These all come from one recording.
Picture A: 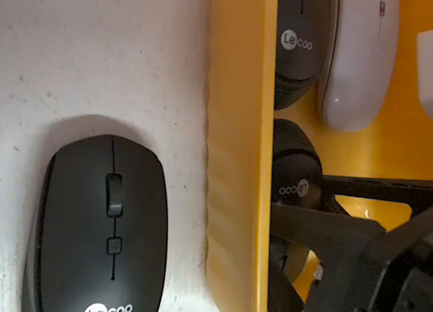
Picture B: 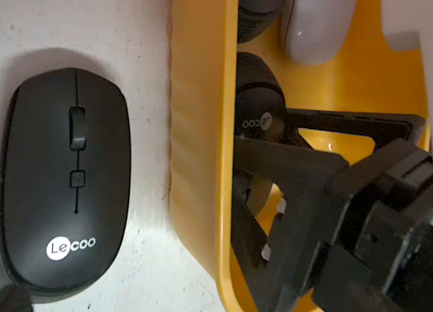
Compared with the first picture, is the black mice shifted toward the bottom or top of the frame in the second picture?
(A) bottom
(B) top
B
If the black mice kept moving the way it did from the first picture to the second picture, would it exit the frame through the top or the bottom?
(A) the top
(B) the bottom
A
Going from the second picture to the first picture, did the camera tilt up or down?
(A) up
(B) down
A
